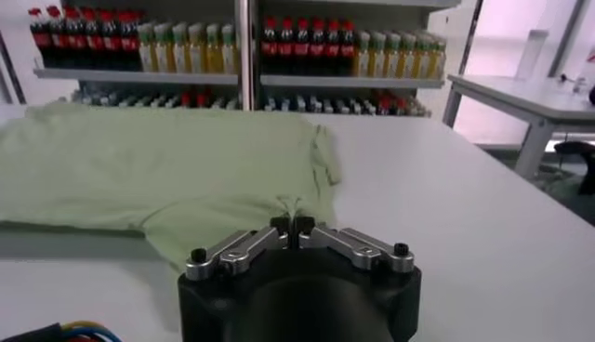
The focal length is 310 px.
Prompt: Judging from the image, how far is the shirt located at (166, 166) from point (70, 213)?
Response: They're about 5.2 inches apart.

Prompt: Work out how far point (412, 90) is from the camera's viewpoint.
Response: Point (412, 90) sits about 69.9 inches away.

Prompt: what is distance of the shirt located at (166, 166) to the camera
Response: It's about 16.8 inches away.

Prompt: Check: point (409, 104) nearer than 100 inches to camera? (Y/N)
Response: Y.

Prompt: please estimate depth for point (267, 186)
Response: The camera is 15.5 inches from point (267, 186).

